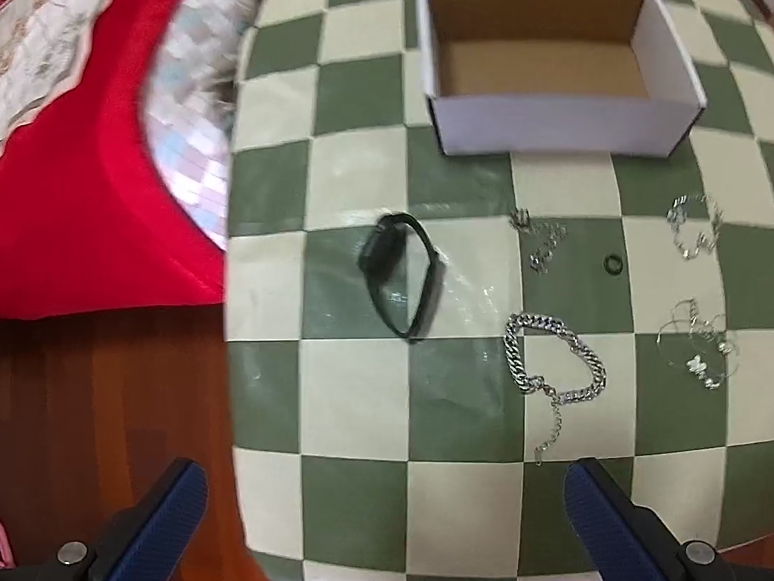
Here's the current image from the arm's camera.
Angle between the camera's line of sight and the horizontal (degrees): 73
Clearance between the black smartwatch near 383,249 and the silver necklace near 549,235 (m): 0.05
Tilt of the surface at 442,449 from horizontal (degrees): 0
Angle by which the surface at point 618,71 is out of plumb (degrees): 90
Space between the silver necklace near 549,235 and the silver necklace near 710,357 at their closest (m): 0.09
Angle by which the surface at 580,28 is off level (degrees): 85
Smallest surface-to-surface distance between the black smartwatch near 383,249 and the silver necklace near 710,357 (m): 0.15
